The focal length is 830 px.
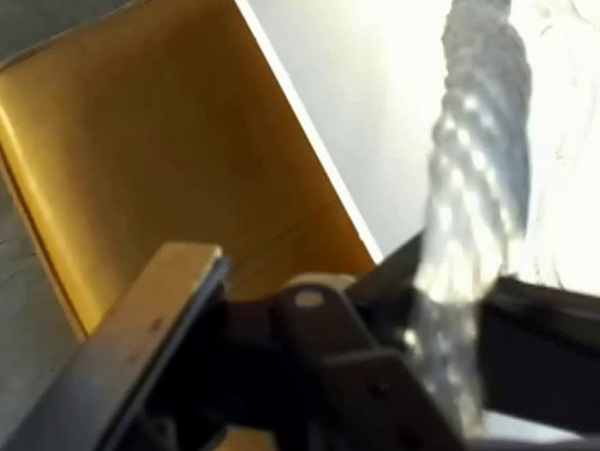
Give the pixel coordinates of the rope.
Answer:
(481, 92)

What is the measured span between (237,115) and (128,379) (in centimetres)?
45.1

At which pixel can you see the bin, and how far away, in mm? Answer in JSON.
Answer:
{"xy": [300, 64], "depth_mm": 482}

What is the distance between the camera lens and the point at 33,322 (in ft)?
1.765

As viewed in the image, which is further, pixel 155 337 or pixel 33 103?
pixel 33 103

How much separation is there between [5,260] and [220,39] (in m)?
0.202

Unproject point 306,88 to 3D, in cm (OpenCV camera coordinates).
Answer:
(0.4, -8.0, 47.9)

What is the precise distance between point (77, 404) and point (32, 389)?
44.5 centimetres

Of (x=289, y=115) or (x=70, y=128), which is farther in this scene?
(x=289, y=115)

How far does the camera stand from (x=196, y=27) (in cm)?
53.9

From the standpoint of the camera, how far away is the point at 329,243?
0.572 m

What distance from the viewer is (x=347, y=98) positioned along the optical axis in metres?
0.513

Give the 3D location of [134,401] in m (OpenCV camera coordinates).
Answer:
(-0.020, 0.021, 0.102)

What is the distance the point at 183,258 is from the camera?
13.7 centimetres

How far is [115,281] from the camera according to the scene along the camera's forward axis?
17.98 inches

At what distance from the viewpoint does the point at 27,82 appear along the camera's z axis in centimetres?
45.0

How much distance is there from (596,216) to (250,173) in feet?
0.796

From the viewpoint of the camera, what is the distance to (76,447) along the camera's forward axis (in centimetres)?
9.4
